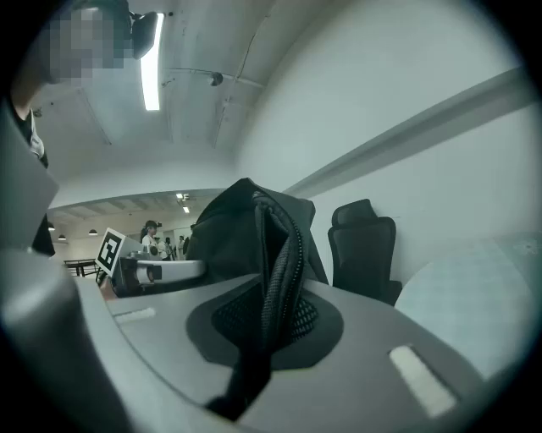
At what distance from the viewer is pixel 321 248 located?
1.177 m

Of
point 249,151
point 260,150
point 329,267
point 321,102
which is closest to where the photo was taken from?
point 321,102

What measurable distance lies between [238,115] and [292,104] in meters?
1.327

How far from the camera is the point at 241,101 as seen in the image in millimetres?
1623

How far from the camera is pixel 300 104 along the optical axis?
37.96 inches

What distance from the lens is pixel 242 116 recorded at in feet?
6.312

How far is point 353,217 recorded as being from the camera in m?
0.823

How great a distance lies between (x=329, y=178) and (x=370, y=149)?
1.348ft

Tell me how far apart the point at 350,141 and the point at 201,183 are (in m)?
2.474

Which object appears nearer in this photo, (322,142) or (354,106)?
(354,106)

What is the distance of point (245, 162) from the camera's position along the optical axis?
2.198 meters

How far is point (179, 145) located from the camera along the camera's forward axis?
2159 millimetres

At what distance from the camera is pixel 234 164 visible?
107.83 inches

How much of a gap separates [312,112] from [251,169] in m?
1.324

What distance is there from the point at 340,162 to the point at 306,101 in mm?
655

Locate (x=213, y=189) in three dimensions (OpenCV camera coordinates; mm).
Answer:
(-1182, -497, 2464)

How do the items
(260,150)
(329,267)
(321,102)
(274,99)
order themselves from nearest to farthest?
1. (321,102)
2. (329,267)
3. (274,99)
4. (260,150)

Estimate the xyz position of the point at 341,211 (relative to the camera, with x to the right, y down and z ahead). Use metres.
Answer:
(0.531, -0.017, 0.900)

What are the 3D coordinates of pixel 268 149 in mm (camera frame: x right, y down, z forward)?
(-46, -827, 1526)

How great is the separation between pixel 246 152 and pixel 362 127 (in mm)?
1917

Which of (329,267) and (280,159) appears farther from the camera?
(280,159)

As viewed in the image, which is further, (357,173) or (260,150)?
(260,150)

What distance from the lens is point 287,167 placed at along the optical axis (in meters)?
1.248
